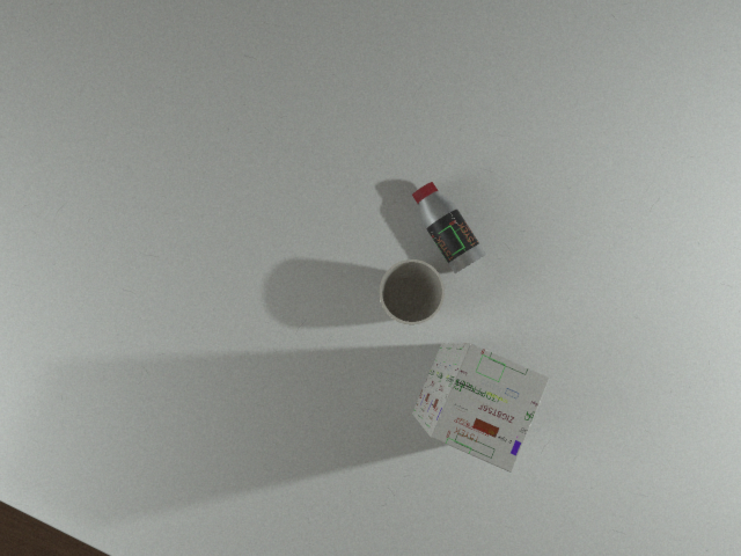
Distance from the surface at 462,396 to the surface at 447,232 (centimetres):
25
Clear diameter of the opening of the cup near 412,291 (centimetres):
7
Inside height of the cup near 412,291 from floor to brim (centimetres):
8
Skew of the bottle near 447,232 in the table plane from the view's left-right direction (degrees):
58
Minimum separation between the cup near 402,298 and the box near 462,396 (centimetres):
3
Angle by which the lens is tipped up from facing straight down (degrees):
6
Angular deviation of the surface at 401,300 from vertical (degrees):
90
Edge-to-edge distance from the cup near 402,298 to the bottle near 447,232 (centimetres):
3
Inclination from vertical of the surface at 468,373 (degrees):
90
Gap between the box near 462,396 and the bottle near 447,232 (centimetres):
8
